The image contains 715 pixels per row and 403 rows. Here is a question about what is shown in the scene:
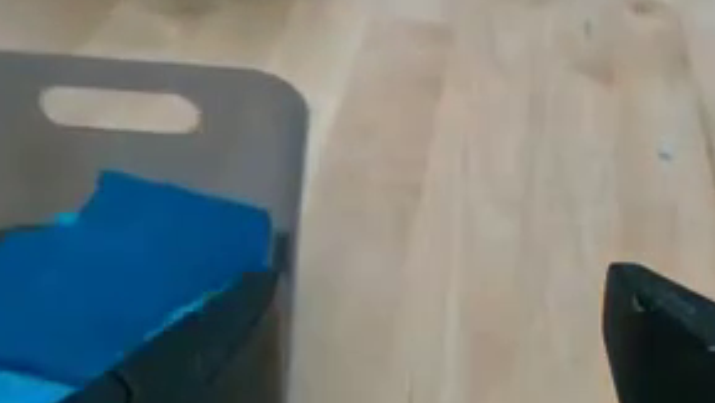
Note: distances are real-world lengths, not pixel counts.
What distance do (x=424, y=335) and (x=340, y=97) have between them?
0.485 ft

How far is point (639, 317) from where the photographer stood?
3.70 inches

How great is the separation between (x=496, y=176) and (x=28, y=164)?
205 mm

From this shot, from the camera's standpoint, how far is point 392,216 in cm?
35.6

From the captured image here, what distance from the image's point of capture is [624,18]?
1.611 feet

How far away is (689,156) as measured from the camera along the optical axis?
1.323 ft

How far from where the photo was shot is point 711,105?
17.16 inches

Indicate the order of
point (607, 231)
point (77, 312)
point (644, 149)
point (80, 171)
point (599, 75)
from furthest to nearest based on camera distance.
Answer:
1. point (599, 75)
2. point (644, 149)
3. point (607, 231)
4. point (80, 171)
5. point (77, 312)

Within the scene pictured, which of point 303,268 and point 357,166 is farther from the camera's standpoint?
point 357,166

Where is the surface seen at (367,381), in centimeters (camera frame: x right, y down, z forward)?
(0.4, 6.6, 29.8)

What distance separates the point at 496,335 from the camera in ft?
1.041

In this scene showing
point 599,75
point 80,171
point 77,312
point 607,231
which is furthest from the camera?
point 599,75

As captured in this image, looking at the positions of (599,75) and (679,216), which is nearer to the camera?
(679,216)

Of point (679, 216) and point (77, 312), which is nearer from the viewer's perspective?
point (77, 312)

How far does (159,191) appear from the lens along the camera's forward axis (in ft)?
0.883

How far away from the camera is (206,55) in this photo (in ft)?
1.400

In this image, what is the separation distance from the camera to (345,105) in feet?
1.337

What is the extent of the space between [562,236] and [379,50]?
0.154 metres

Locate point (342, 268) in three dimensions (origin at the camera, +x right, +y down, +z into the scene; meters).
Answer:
(-0.006, 0.027, 0.333)

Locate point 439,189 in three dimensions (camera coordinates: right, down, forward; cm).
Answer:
(3.8, -0.6, 37.1)

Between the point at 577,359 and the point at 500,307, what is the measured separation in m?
0.036

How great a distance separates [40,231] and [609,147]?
10.87 inches
